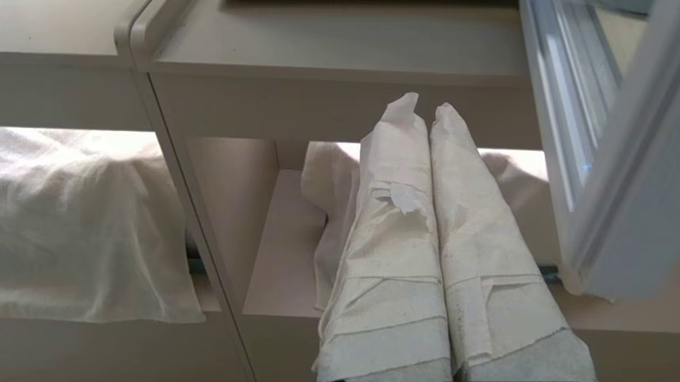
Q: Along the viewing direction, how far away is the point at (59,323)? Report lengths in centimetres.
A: 93.4
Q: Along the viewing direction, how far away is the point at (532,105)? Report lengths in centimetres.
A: 50.6
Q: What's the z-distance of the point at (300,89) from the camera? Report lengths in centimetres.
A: 52.1
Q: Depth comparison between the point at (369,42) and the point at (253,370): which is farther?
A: point at (253,370)
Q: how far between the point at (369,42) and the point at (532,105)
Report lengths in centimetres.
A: 18.0
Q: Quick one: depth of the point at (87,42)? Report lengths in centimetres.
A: 53.5
